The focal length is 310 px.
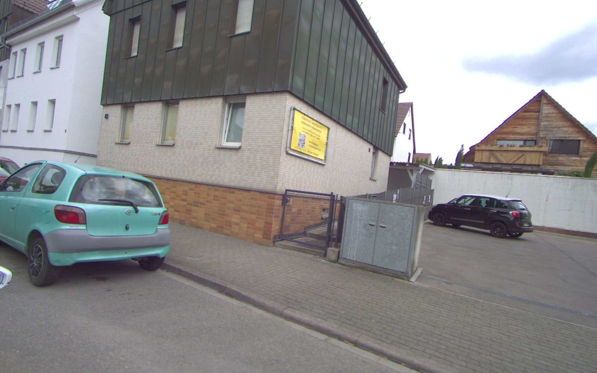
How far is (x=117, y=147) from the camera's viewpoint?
1057 centimetres

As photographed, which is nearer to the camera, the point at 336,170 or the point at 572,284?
the point at 572,284

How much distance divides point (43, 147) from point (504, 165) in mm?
29576

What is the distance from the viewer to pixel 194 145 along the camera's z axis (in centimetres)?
858

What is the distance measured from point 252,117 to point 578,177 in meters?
21.7

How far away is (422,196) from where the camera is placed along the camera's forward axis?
51.3ft

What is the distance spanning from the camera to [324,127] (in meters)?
8.66

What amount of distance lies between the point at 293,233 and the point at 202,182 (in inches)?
113

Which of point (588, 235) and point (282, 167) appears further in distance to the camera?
point (588, 235)

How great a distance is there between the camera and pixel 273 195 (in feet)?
23.1

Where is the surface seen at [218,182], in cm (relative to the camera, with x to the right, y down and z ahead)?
(-213, -30, 805)

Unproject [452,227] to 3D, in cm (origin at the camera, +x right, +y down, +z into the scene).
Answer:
(738, 153, 1479)

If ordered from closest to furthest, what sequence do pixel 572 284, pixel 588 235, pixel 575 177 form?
1. pixel 572 284
2. pixel 588 235
3. pixel 575 177

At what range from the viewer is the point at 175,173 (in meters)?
8.91

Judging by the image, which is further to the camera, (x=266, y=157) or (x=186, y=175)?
(x=186, y=175)

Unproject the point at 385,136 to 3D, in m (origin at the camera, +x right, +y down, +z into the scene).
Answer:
(3.74, -2.44, 13.43)

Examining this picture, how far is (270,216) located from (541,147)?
25230mm

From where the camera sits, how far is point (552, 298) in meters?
5.36

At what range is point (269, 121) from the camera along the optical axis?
7.31 meters

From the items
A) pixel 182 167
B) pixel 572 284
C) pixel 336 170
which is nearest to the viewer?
pixel 572 284

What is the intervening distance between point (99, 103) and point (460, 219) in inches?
666

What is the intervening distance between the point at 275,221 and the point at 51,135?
12579mm

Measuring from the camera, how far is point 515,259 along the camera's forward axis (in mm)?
8330
